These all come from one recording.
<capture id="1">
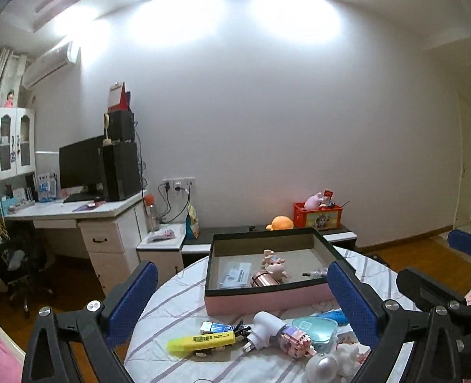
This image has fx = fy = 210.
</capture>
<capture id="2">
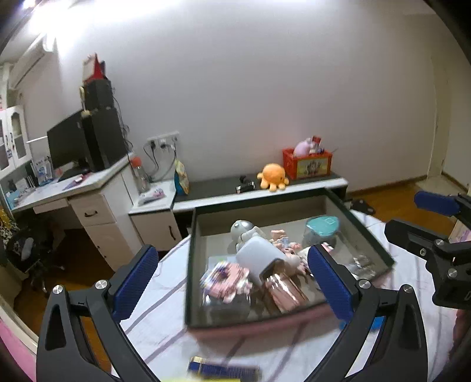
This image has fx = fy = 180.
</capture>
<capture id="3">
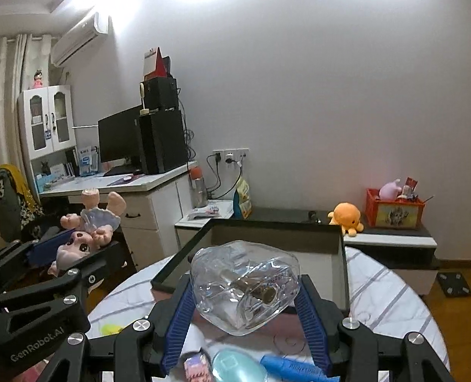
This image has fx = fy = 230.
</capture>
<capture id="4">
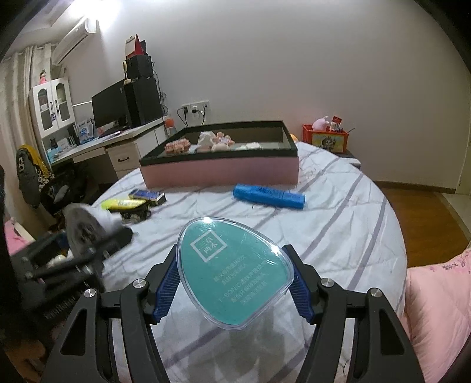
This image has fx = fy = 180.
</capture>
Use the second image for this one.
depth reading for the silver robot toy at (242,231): 285mm
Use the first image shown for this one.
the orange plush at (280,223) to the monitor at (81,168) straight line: 1517mm
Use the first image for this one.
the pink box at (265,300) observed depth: 309mm
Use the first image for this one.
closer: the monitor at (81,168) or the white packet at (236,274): the white packet
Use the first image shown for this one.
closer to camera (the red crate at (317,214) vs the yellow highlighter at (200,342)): the yellow highlighter
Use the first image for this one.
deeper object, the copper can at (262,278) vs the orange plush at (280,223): the orange plush
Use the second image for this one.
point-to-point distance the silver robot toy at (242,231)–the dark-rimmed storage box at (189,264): 101mm
